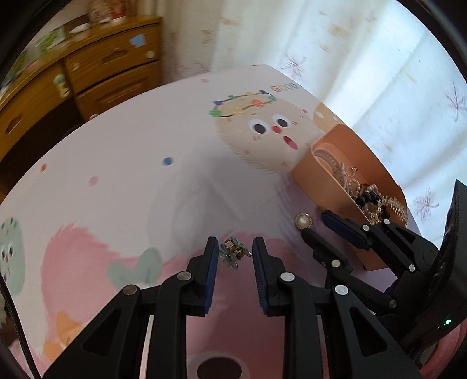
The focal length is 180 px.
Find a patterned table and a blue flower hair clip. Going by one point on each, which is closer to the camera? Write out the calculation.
Patterned table: at (123, 152), depth ~ 17.5 cm
Blue flower hair clip: at (232, 252), depth ~ 12.1 cm
Compare the depths: 12.1 < 17.5
Closer: blue flower hair clip
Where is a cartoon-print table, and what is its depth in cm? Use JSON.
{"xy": [131, 163], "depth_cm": 17.2}
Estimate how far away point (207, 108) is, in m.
0.228
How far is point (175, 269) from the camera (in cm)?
14.1
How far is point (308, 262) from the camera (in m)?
0.167
